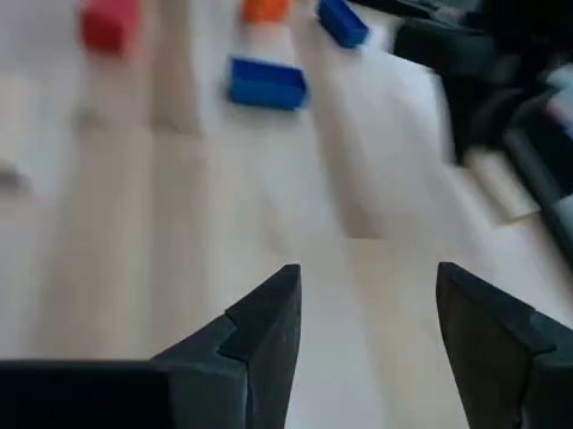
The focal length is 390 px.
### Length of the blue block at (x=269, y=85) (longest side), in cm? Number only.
6.4

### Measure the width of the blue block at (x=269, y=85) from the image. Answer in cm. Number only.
3.8

